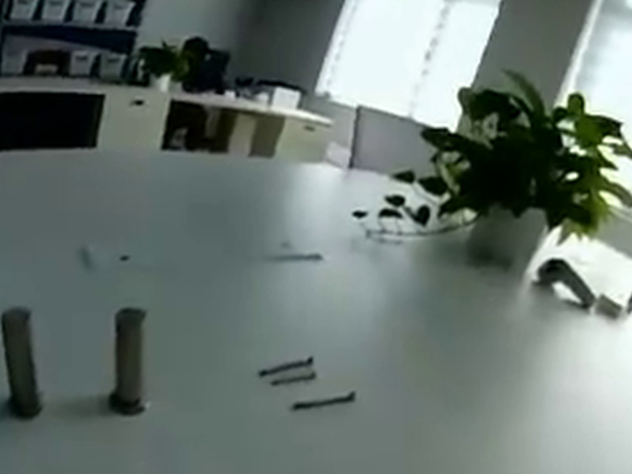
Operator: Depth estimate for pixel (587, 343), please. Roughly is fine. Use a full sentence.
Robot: Pixel (587, 343) has a depth from the camera of 24 in.
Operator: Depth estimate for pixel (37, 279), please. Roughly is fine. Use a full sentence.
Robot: Pixel (37, 279) has a depth from the camera of 16 in.
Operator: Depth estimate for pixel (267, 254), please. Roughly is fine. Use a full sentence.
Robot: Pixel (267, 254) has a depth from the camera of 23 in.
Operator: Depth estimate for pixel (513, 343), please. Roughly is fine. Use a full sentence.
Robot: Pixel (513, 343) has a depth from the camera of 21 in.
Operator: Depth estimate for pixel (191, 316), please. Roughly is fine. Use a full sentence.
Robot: Pixel (191, 316) has a depth from the camera of 16 in.
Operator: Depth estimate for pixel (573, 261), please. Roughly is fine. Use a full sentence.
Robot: Pixel (573, 261) has a depth from the camera of 45 in.
